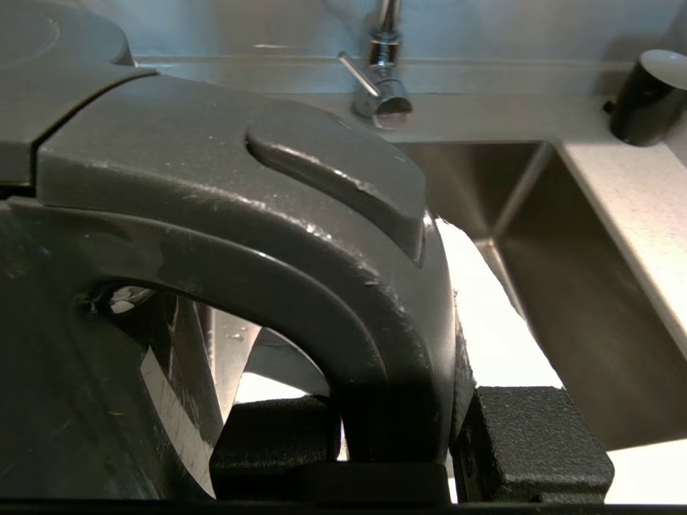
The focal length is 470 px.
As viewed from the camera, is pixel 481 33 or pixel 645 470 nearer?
pixel 645 470

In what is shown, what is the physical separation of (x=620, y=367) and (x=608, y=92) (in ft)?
1.243

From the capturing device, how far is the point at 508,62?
0.605m

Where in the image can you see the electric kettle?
[284,236]

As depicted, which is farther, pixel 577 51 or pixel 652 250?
pixel 577 51

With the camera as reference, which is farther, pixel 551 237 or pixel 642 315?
pixel 551 237

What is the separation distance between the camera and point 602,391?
56.2 cm

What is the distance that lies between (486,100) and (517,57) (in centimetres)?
6.3

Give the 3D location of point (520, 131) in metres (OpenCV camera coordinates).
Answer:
(0.231, -0.164, 0.606)

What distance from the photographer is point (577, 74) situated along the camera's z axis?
0.629 meters

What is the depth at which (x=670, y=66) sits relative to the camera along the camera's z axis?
1.807ft

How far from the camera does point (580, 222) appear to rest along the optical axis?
1.886ft

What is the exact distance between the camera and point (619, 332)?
531 mm

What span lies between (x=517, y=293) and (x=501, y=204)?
140 millimetres

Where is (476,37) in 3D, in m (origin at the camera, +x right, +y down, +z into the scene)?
(0.161, -0.268, 0.566)

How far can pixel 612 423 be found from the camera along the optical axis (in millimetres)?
545

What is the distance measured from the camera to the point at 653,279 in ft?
1.590

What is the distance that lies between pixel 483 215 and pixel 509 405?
675 mm
